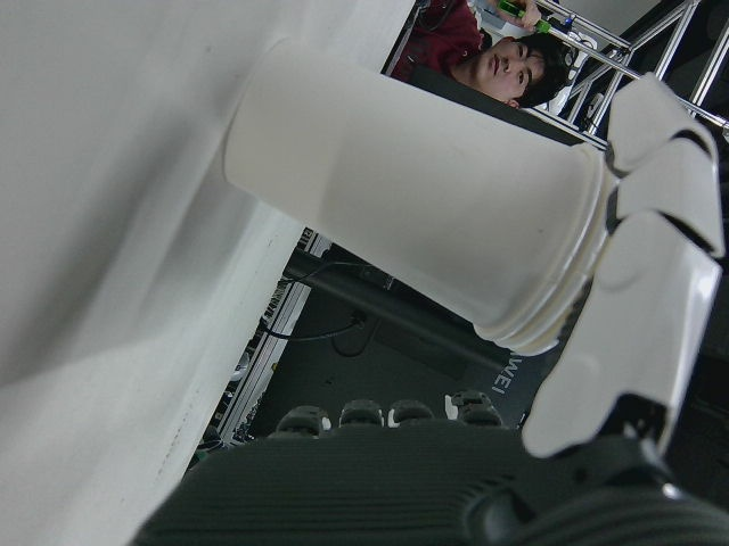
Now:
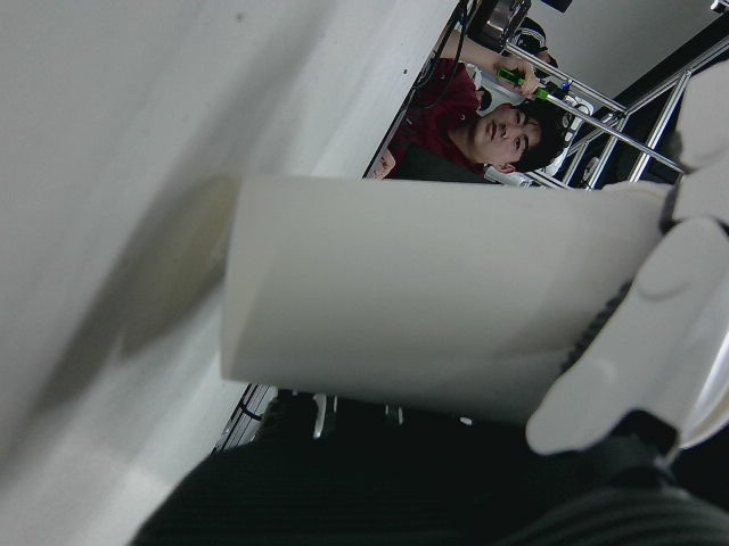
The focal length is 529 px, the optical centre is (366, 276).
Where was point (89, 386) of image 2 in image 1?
[175, 178]
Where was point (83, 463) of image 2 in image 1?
[163, 270]
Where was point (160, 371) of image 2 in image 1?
[217, 207]
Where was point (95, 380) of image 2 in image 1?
[179, 174]
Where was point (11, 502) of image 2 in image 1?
[121, 267]
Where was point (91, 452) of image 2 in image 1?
[169, 262]
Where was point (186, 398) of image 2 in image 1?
[231, 263]
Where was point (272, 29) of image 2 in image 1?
out of view
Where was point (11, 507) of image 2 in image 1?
[120, 275]
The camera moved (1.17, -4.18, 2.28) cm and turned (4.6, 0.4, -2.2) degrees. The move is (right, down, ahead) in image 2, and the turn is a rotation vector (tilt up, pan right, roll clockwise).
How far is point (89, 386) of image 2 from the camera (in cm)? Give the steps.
Same point in image 1: (175, 178)
Lens distortion: small
Without the rotation = (175, 178) rotated by (-4.6, -0.4, 2.2) degrees = (176, 214)
Shift in y = 214 − 386 = -172 px
Pixels from centre = 214 − 276 = -62 px
Depth = (focal length × move down − pixels from centre × move ahead) / shift = (529 × (-4.18) − (-62) × 2.28) / (-172) = (-2211.22 − (-141.36)) / (-172) = -2069.86 / (-172) = 12.0 cm
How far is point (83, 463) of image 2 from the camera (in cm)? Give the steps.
Same point in image 1: (163, 270)
Lens distortion: small
Without the rotation = (163, 270) rotated by (-4.6, -0.4, 2.2) degrees = (158, 305)
Shift in y = 305 − 463 = -158 px
Pixels from centre = 305 − 276 = 29 px
Depth = (focal length × move down − pixels from centre × move ahead) / shift = (529 × (-4.18) − 29 × 2.28) / (-158) = (-2211.22 − 66.12) / (-158) = -2277.34 / (-158) = 14.4 cm
